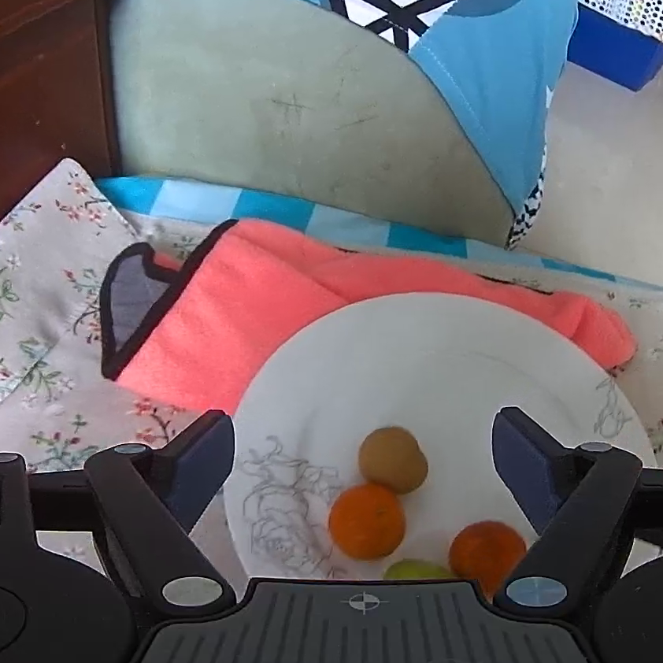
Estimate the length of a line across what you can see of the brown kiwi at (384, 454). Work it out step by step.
Actual size ≈ 3.1 cm
Edges: (360, 444), (427, 473)
Size in the image = √((427 - 360)² + (473 - 444)²) = 73 px
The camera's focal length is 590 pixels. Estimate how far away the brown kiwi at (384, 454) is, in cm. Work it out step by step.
Depth = focal length × actual size / size in the image = 590 × 3.1 / 73 = 25.1 cm
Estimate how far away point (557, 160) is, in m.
1.191
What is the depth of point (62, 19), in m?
0.308
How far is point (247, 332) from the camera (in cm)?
28.6
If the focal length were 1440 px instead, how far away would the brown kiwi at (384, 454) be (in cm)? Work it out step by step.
Depth = focal length × actual size / size in the image = 1440 × 3.1 / 73 = 61.2 cm
